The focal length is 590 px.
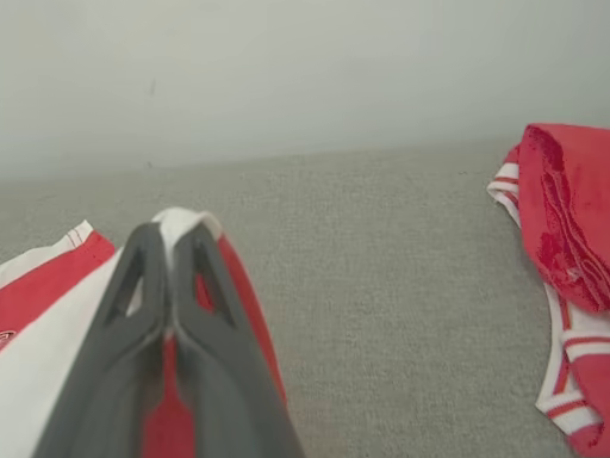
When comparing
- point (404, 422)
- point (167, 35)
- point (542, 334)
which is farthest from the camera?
point (167, 35)

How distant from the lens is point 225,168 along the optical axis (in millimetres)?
431

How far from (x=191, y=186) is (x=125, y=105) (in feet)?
0.68

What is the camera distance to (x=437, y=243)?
33.4 centimetres

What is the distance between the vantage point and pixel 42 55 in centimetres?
53.2

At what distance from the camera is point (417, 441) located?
0.24m

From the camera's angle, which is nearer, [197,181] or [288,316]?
[288,316]

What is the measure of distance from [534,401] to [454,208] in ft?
0.44

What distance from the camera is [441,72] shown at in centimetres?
53.7

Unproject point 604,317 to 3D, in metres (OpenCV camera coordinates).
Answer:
(0.124, 0.037, 0.271)

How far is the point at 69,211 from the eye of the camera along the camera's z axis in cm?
39.5

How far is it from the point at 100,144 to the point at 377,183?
1.102ft

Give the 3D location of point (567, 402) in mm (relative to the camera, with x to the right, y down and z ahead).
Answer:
(100, 67, 246)

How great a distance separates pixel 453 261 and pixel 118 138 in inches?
15.53

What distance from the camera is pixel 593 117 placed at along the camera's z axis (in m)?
0.56

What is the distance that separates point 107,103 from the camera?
0.56 meters

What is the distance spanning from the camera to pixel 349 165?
41.5 cm

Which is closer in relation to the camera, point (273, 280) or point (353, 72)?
point (273, 280)

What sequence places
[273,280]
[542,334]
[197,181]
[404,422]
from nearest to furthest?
1. [404,422]
2. [542,334]
3. [273,280]
4. [197,181]

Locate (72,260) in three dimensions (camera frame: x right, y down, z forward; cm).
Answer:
(-14.2, 1.9, 34.0)

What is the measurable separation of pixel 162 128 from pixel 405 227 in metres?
0.32

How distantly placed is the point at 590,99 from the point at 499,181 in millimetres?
245

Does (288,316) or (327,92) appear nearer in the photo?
(288,316)
